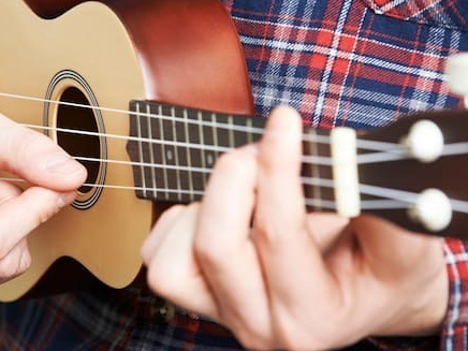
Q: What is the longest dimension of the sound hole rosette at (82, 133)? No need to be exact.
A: about 7 centimeters
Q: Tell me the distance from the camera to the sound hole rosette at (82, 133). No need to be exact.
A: about 63 centimeters
